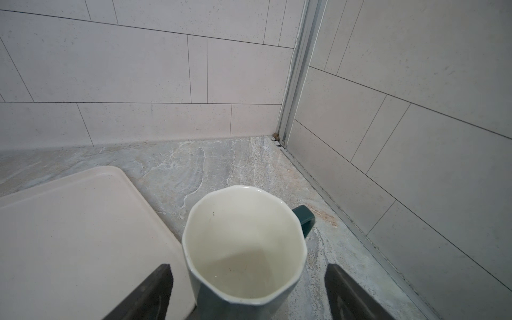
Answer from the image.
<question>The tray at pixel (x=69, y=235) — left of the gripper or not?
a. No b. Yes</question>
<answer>b</answer>
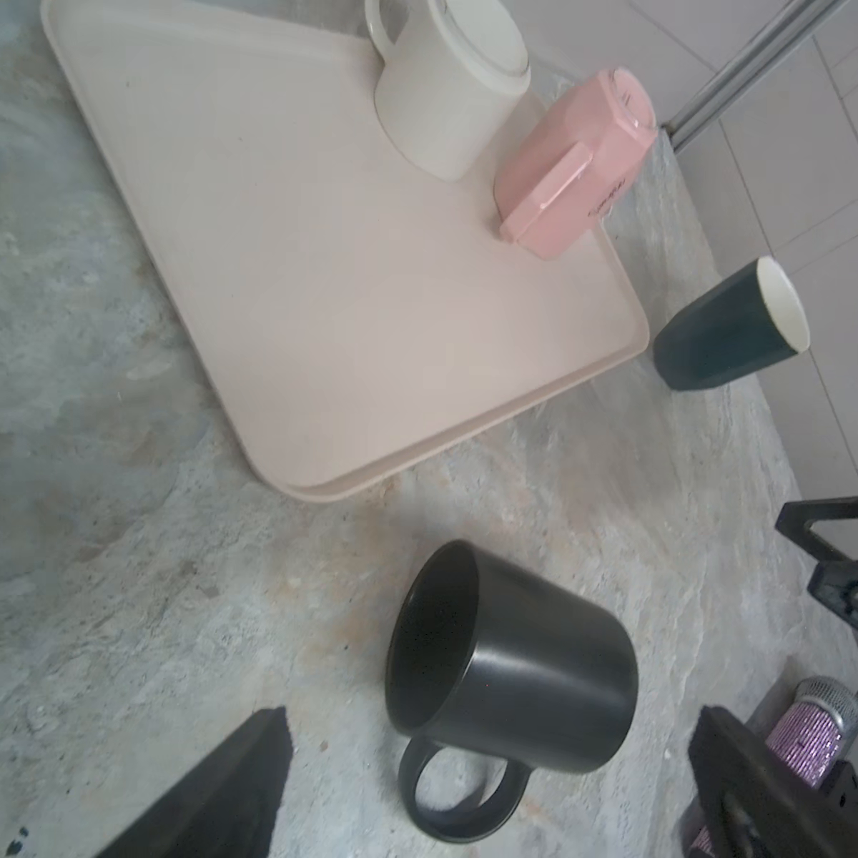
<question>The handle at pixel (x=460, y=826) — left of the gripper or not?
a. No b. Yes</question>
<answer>b</answer>
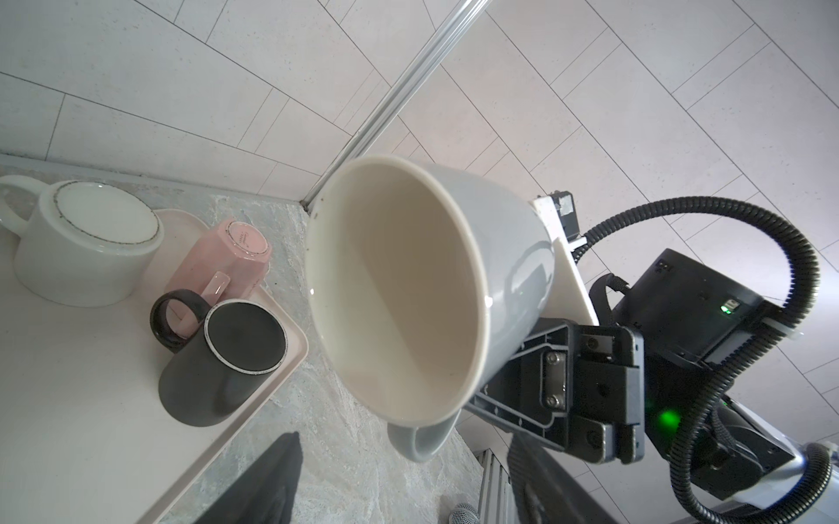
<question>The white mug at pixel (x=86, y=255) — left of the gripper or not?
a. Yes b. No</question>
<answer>a</answer>
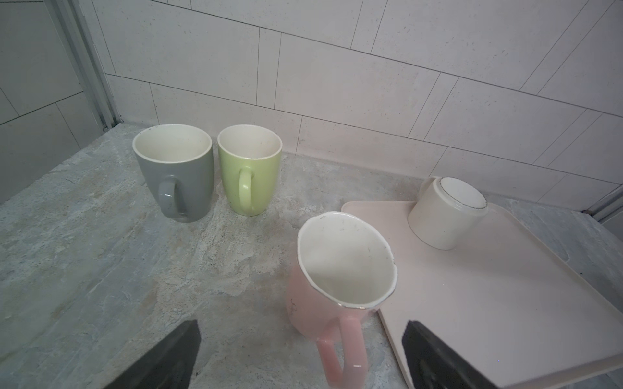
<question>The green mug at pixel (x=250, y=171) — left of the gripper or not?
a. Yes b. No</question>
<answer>a</answer>
